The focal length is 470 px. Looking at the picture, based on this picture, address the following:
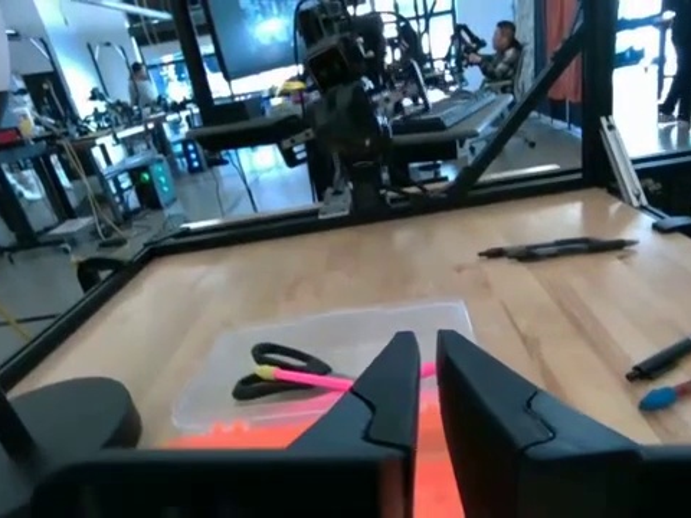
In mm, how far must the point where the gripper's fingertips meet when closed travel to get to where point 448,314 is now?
312

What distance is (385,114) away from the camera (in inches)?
20.27

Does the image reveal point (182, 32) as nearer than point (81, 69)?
Yes

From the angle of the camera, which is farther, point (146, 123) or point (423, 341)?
point (146, 123)

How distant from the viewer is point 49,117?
13.780 feet

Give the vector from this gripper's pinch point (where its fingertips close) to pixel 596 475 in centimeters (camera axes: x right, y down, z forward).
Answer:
(0.5, -0.1, -6.8)

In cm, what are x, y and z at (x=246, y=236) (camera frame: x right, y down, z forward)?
(-16.1, -3.7, 78.6)

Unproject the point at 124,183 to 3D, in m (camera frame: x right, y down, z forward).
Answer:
(-2.074, -0.711, 4.547)

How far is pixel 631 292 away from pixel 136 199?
4.808 meters

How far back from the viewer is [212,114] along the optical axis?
51.36 inches

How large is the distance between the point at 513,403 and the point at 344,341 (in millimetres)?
367

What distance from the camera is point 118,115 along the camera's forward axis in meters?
4.507

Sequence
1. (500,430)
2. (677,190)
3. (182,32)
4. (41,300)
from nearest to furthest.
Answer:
(500,430), (677,190), (182,32), (41,300)

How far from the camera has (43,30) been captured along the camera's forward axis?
4.150 metres

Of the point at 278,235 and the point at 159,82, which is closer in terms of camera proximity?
the point at 278,235

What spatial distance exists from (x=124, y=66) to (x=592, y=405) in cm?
528.5

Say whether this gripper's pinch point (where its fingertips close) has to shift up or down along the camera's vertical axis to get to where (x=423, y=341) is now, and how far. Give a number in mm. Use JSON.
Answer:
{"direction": "down", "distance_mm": 53}

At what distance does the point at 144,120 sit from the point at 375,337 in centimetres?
476.3

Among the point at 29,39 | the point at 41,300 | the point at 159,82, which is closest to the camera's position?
the point at 41,300

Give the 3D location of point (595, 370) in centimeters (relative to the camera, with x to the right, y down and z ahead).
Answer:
(18.8, 8.4, 33.5)

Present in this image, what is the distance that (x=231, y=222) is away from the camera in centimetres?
85.4

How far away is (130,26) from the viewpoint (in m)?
4.709

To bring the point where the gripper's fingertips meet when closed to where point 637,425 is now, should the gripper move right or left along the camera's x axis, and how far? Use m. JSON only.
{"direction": "right", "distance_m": 0.168}

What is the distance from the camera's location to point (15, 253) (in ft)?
14.059

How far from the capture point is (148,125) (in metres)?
4.651

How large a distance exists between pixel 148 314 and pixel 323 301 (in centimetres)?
22.7

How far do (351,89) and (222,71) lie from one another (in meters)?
0.804
